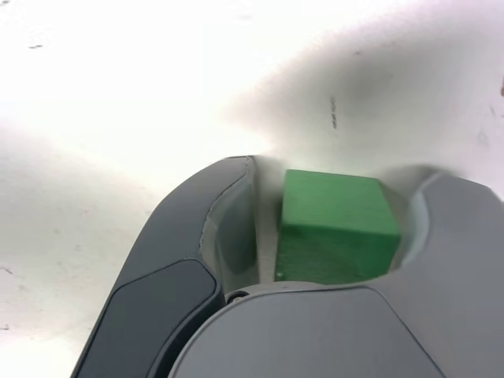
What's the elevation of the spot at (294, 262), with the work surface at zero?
3.8 centimetres
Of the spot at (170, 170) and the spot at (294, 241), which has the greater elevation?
The spot at (294, 241)
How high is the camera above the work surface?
12.4 centimetres
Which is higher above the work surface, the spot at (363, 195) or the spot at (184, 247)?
The spot at (184, 247)
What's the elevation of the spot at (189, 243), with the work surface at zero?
6.5 centimetres
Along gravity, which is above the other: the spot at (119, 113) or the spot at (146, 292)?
The spot at (146, 292)
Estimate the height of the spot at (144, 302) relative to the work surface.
8.2 centimetres
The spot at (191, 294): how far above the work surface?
8.0 centimetres
